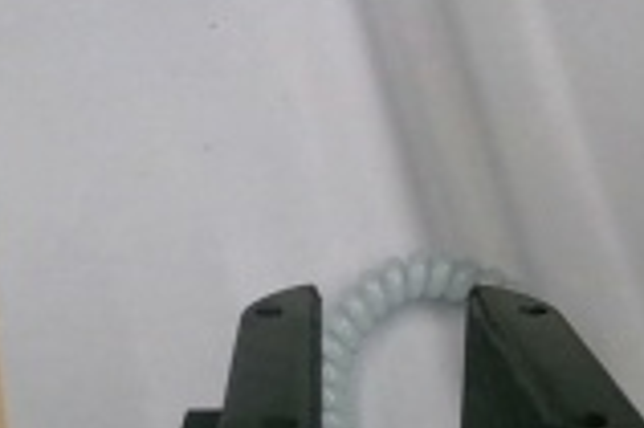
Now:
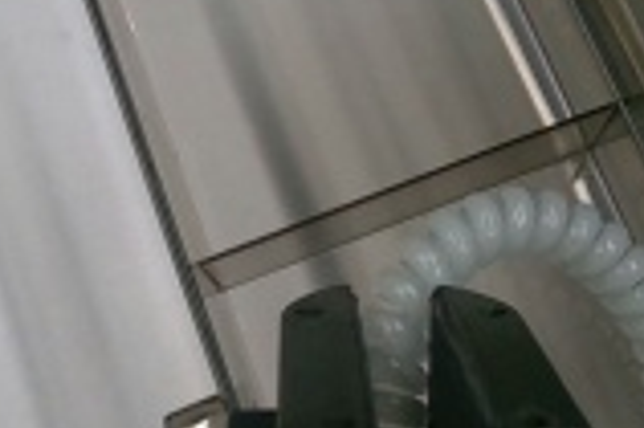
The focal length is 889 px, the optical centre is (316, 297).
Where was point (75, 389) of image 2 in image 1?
[447, 152]
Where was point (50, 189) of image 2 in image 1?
out of view
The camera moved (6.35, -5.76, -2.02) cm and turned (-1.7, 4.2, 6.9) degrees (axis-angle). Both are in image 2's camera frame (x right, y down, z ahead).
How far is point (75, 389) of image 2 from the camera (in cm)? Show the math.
In image 1: (447, 152)
Lens distortion: small
Corrected for the turn = (447, 152) rotated by (1.7, -4.2, -6.9) degrees = (362, 115)
Shift in x = 362 - 75 = 287 px
Pixels from centre = 362 - 316 = 46 px
Depth = (focal length * move right - pixels from centre * move ahead) / shift = (889 * 6.35 - 46 * (-2.02)) / 287 = (5645.15 - (-92.92)) / 287 = 5738.07 / 287 = 20.0 cm
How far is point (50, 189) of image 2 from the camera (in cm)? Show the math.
In image 1: out of view, so can't triangulate
Depth by eye ≈ 21.0 cm
